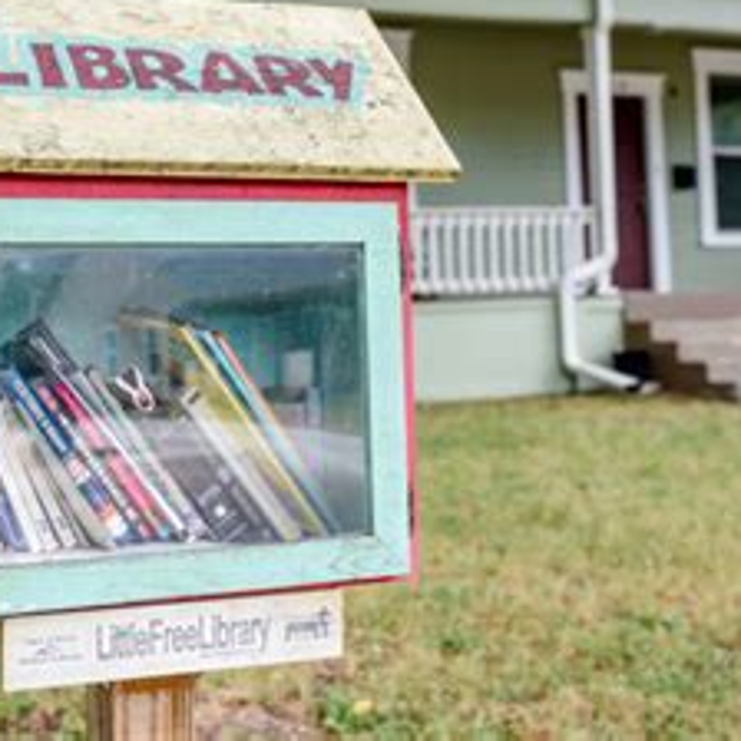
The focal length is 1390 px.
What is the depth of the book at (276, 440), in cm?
196.4
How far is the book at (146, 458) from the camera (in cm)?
187.5
